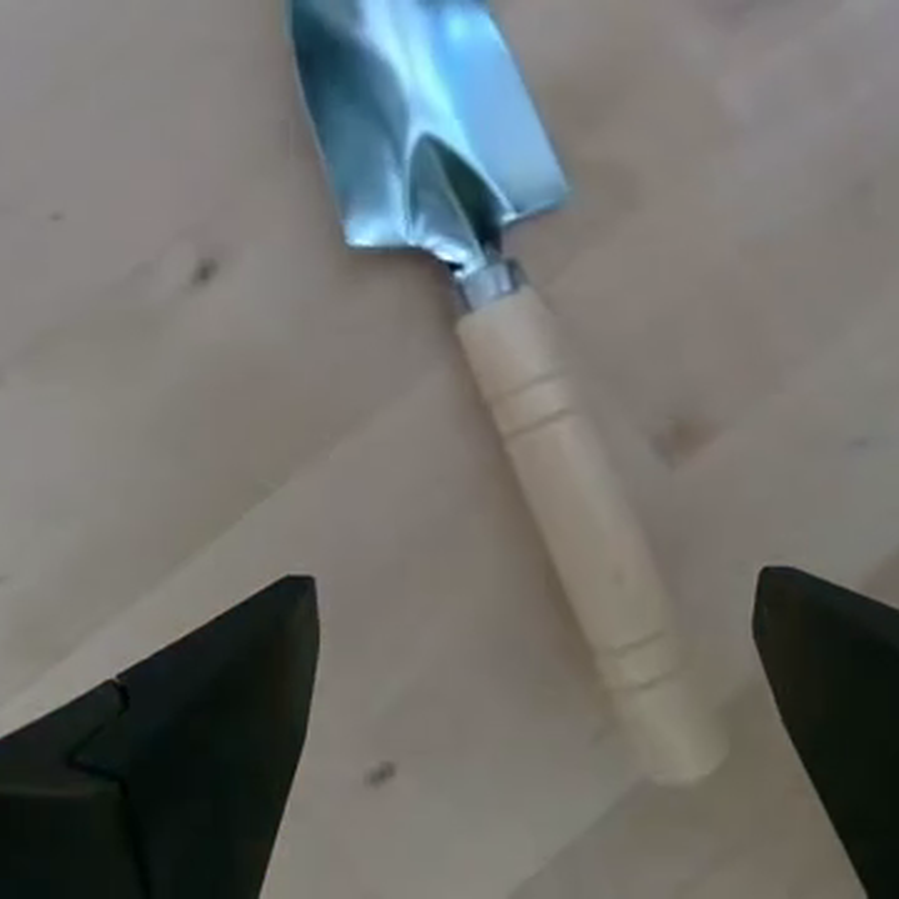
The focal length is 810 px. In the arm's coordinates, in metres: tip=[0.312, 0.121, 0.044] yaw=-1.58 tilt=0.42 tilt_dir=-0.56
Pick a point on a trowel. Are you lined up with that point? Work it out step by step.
Trowel: pixel (440, 163)
Spot straight below the gripper: (453, 557)
Gap right in the image ≈ -0.005 m
Gap up in the image ≈ 0.072 m
Image right, in the arm's axes = (cos(yaw), sin(yaw)) = (cos(-1.58), sin(-1.58)) = (-0.009, -1.000)
Image up, in the arm's axes = (-sin(yaw), cos(yaw)) = (1.000, -0.009)
Move = gap right × image right + gap up × image up = -0.005 × (-0.009, -1.000) + 0.072 × (1.000, -0.009) = (0.072, 0.004) m
New position = tip + move = (0.312, 0.121) + (0.072, 0.004) = (0.384, 0.125) m
Length of the move = √(0.072² + 0.004²) = 0.072 m
Lined up (within 0.02 m)? 0.072 ≥ 0.02, so no
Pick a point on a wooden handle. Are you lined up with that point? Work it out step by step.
Wooden handle: pixel (575, 490)
Spot straight below the gripper: (453, 557)
Gap right in the image ≈ 0.024 m
Gap up in the image ≈ 0.012 m
Image right, in the arm's axes = (cos(yaw), sin(yaw)) = (cos(-1.58), sin(-1.58)) = (-0.009, -1.000)
Image up, in the arm's axes = (-sin(yaw), cos(yaw)) = (1.000, -0.009)
Move = gap right × image right + gap up × image up = 0.024 × (-0.009, -1.000) + 0.012 × (1.000, -0.009) = (0.012, -0.024) m
New position = tip + move = (0.312, 0.121) + (0.012, -0.024) = (0.324, 0.097) m
Length of the move = √(0.012² + (-0.024)²) = 0.027 m
Lined up (within 0.02 m)? 0.027 ≥ 0.02, so no
